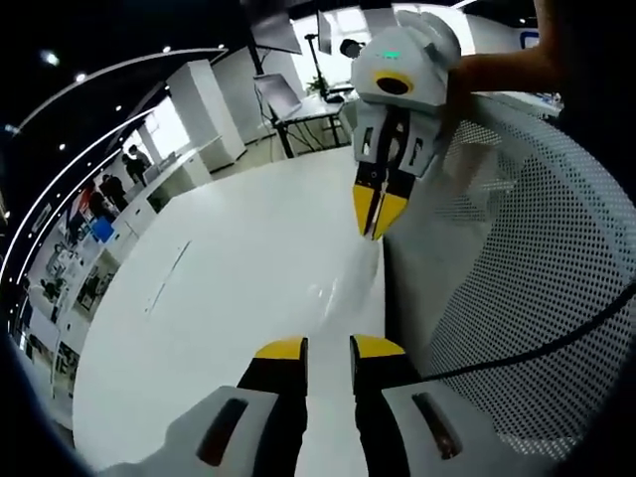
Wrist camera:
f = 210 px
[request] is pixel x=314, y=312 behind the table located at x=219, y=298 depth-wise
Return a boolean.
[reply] False
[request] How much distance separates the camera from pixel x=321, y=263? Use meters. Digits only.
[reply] 0.374
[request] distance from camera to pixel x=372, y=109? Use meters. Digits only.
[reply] 0.137
